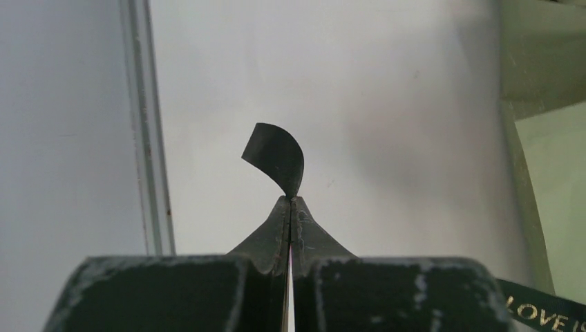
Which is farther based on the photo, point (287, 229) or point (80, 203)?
point (80, 203)

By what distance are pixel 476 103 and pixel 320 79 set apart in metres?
0.132

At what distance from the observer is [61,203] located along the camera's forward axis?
0.876ft

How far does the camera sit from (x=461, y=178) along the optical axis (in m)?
0.249

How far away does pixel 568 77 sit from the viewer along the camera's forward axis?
0.199 metres

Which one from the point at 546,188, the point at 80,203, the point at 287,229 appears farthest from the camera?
the point at 80,203

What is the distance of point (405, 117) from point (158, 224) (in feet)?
0.864

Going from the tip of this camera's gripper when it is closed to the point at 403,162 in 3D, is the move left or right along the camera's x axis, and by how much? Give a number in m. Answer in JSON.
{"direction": "right", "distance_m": 0.096}

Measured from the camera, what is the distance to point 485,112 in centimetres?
24.3

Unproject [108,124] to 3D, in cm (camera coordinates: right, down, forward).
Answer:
(-18.9, -4.4, 29.8)

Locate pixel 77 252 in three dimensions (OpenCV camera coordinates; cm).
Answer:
(-20.5, 8.0, 27.7)

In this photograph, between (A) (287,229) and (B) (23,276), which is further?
(B) (23,276)

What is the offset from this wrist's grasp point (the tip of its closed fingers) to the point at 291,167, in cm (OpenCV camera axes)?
(0.0, -1.8, 0.1)

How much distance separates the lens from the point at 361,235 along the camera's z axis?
0.869ft

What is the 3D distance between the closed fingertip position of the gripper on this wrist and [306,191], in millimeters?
122

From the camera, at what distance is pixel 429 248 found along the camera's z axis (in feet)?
0.839

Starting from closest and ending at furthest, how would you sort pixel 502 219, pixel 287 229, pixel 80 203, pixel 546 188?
pixel 287 229 → pixel 546 188 → pixel 502 219 → pixel 80 203

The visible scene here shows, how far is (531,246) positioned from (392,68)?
0.187 m

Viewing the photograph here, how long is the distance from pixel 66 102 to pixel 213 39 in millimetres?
146

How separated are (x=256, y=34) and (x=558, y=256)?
0.277 metres

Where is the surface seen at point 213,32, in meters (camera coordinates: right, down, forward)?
(-0.076, -0.127, 0.279)

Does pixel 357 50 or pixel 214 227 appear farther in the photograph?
pixel 214 227

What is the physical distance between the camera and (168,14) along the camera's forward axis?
0.287 metres

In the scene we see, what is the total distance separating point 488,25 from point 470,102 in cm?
6.4

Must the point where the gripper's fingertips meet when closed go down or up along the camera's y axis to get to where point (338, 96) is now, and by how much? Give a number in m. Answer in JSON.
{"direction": "up", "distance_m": 0.080}

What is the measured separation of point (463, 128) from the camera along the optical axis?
0.247 m

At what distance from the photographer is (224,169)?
0.283 metres
